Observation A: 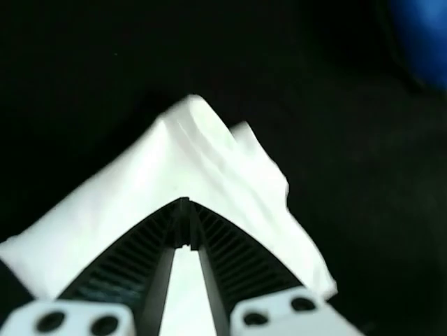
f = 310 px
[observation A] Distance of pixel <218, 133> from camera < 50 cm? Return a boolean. true
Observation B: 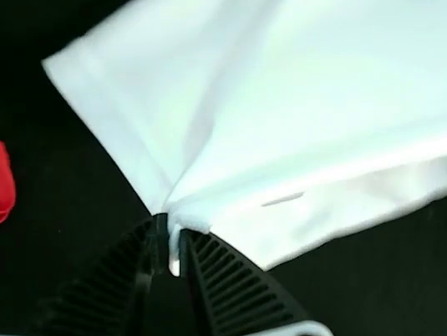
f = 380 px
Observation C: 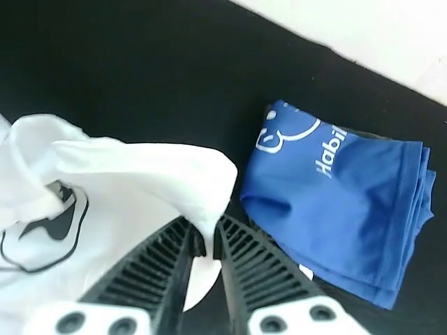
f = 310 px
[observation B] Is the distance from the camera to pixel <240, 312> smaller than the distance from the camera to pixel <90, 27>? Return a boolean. true
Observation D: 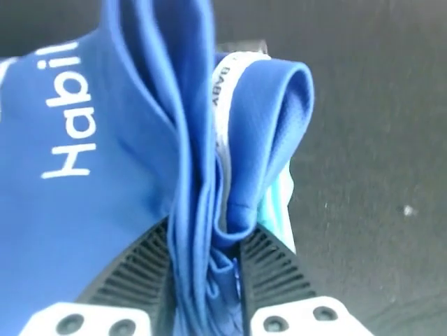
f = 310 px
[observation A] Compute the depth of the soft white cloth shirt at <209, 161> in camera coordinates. Roughly 23.3 cm.
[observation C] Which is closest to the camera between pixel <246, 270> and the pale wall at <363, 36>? Looks like pixel <246, 270>.
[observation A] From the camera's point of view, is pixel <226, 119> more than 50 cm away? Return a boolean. false
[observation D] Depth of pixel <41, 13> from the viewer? 21.1 cm from the camera.
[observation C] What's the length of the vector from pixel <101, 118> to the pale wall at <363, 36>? approx 32.9 cm
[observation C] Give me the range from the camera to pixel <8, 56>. Close to 31.4 cm.
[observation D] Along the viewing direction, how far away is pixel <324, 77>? That's 24.7 cm.
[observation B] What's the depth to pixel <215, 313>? It's about 8.9 cm away.
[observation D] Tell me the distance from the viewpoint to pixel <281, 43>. I'd say 24.5 cm.
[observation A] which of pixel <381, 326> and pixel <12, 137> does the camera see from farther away It would be pixel <12, 137>.
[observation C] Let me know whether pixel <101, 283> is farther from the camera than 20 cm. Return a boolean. false
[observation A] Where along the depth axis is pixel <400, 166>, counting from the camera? The camera is 22.0 cm from pixel <400, 166>.
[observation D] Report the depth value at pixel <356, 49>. That's 25.5 cm.
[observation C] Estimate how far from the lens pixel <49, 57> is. About 32.2 cm from the camera.
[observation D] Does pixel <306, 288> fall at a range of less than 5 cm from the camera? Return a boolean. false
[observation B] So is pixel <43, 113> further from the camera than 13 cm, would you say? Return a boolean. true
